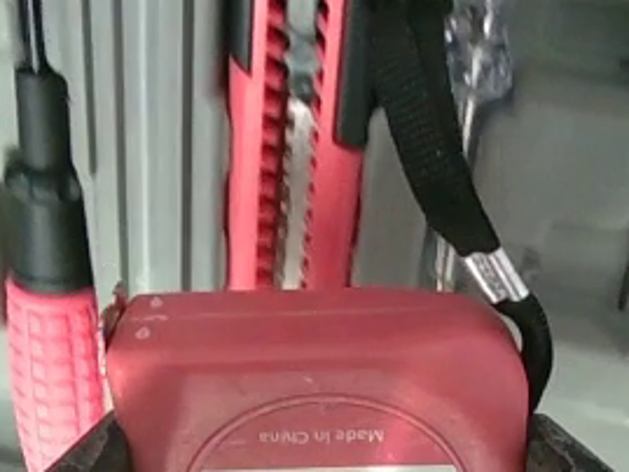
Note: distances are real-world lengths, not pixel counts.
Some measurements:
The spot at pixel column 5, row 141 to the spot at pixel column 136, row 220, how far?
That's roughly 3.0 cm.

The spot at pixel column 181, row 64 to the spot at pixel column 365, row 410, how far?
That's roughly 6.5 cm.

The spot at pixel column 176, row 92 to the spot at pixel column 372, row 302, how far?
That's roughly 5.1 cm.

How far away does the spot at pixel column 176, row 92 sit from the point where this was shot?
It's about 15.4 cm away.

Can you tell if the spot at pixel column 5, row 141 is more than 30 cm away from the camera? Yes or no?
no

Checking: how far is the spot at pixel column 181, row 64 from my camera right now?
Around 15.2 cm.

